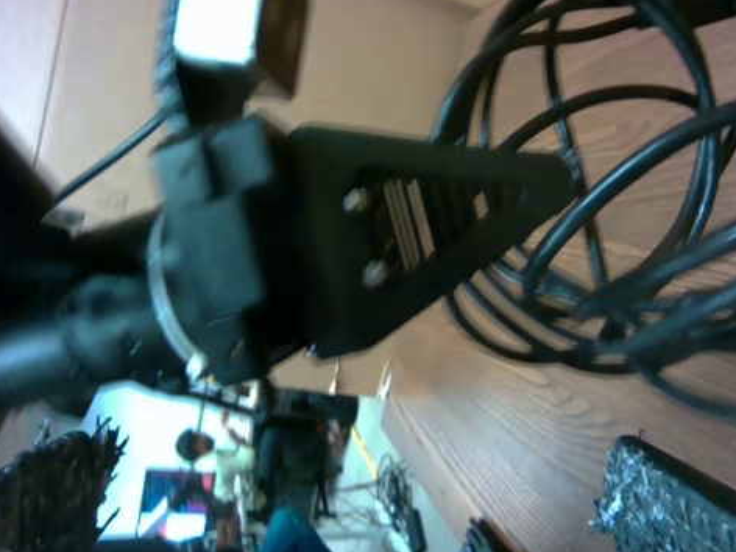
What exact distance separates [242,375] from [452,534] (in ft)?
2.267

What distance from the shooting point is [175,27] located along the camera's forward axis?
13.9 centimetres

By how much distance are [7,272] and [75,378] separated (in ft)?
0.122

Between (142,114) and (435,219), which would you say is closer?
(435,219)

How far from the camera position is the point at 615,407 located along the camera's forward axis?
1.557 feet

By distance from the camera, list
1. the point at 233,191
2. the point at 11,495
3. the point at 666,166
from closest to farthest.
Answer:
the point at 11,495, the point at 233,191, the point at 666,166

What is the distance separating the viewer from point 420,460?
32.80 inches

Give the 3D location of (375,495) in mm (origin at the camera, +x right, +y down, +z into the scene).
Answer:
(44, 1362, 3142)

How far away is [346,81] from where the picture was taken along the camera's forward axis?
3.014ft

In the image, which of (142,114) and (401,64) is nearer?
(142,114)

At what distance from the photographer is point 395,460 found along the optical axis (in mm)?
3081

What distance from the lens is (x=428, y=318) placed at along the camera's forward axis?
89.3 cm

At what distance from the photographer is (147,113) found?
834mm

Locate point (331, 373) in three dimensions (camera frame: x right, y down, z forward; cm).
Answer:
(-7.2, 19.2, 99.7)

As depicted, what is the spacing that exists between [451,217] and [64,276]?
4.63 inches

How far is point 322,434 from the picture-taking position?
3.929 metres

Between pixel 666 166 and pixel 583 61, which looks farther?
pixel 583 61

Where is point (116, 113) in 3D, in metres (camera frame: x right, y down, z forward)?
(-0.413, -0.267, 0.820)

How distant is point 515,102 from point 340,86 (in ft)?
1.093

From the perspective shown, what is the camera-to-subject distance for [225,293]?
0.117 m

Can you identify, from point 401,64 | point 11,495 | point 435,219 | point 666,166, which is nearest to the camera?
point 11,495

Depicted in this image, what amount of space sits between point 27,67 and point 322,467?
3.634 meters

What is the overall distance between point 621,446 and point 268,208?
0.090 metres
